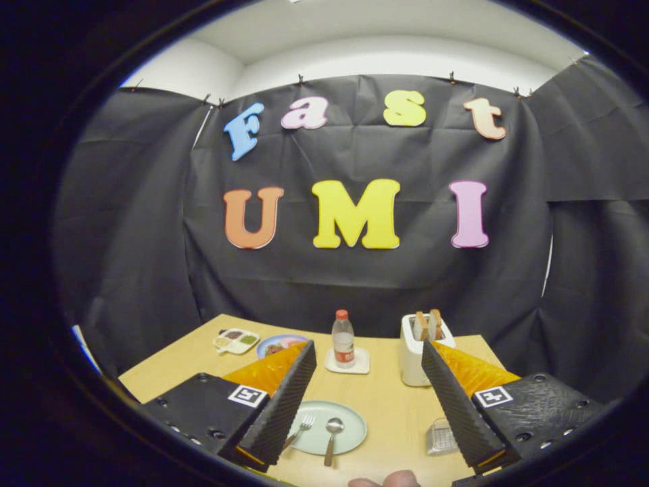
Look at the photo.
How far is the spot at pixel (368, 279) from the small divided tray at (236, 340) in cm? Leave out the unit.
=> 59.7
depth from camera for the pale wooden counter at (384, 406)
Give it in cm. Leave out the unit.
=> 37.0
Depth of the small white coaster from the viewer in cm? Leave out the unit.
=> 54.7
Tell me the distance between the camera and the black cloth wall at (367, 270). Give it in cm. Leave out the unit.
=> 86.1
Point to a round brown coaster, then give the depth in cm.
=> not visible
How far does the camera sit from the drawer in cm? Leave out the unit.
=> no drawer in this image
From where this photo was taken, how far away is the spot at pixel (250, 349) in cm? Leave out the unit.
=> 65.9
